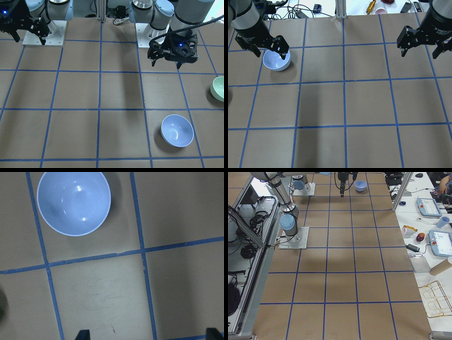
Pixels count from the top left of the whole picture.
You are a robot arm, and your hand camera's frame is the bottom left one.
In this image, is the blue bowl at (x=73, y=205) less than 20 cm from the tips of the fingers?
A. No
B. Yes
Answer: A. No
